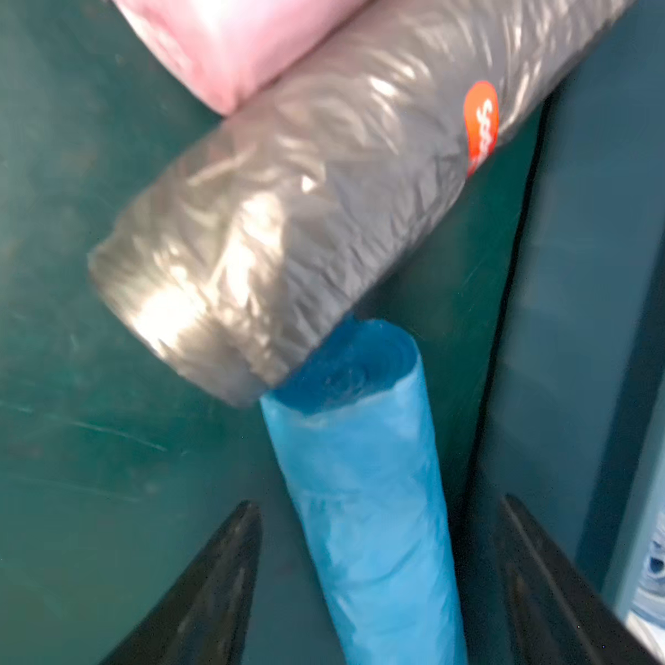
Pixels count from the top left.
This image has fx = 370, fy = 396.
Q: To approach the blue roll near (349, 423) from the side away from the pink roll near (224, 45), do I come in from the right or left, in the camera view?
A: right
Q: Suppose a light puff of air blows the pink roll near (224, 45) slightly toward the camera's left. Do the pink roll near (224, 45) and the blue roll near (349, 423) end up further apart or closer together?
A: further apart
